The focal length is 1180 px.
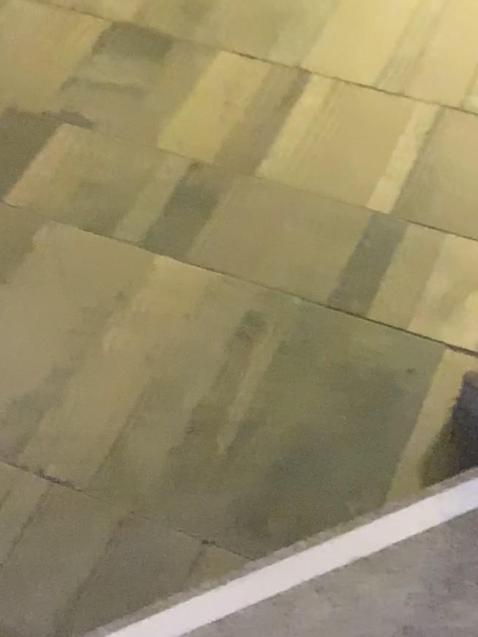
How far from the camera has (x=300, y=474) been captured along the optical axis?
216cm

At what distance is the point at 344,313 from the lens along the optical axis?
242cm

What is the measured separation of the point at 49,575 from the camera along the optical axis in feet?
6.63

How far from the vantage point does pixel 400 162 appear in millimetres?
2702

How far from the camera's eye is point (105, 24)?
3031mm

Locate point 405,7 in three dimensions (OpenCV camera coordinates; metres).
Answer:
(0.43, -0.81, 3.08)

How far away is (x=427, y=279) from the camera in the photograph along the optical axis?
8.14 ft

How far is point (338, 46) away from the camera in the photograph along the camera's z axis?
297 cm

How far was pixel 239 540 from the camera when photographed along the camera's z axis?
207cm

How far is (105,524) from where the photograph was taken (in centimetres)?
209

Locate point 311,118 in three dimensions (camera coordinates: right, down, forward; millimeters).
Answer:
(170, -473, 2798)

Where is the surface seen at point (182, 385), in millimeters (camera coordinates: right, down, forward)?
(-108, 130, 2292)
